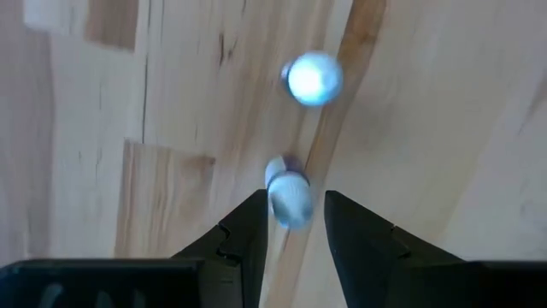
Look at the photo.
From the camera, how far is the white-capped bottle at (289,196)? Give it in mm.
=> Approximately 109 mm
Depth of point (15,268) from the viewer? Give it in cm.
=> Approximately 3.3 cm
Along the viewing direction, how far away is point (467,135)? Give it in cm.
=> Approximately 14.2 cm
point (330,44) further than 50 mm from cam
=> Yes
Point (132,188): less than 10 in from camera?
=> Yes
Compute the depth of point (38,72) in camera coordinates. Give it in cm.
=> Approximately 12.1 cm
